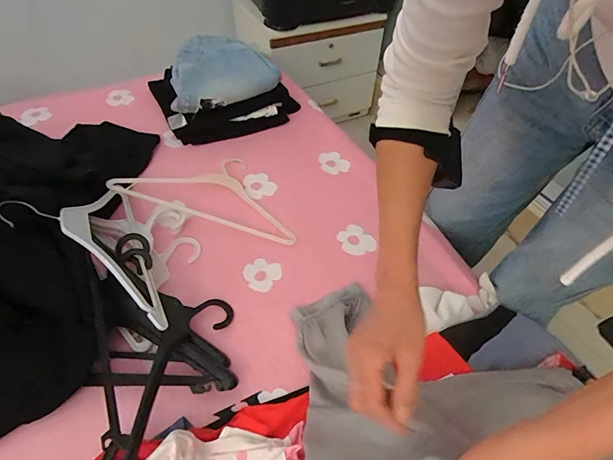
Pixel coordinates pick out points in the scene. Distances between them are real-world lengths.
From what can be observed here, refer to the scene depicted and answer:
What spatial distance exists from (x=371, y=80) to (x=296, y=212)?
118.5cm

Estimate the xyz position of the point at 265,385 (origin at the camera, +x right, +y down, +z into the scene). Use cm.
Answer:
(-6.0, 22.9, 55.3)

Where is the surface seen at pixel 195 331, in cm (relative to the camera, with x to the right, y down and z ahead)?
(-17.1, 15.6, 57.7)

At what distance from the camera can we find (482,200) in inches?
26.77

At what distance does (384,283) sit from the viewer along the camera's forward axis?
38.3 centimetres

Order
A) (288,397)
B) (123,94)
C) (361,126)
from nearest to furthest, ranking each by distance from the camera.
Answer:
(288,397), (123,94), (361,126)

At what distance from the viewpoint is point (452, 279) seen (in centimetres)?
68.9

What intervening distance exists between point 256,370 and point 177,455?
0.162 meters

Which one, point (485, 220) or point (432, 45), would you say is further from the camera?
point (485, 220)

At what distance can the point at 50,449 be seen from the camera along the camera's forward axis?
49.7 cm

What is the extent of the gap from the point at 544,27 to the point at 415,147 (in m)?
0.273

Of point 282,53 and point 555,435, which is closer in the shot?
point 555,435

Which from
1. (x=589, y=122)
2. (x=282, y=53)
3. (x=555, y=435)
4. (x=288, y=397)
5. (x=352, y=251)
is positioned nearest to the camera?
(x=555, y=435)

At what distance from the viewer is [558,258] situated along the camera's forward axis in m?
0.546

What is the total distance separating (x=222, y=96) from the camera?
2.824ft

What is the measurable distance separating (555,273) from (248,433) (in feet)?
1.630

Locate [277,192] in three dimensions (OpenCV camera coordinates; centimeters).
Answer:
(-6.2, -8.1, 81.6)

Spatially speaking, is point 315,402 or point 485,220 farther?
point 485,220

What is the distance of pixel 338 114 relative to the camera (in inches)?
68.62

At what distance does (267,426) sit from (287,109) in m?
0.755

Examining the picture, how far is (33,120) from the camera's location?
93.7 cm

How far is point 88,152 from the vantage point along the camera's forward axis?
30.58 inches

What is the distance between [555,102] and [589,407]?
39.7 centimetres
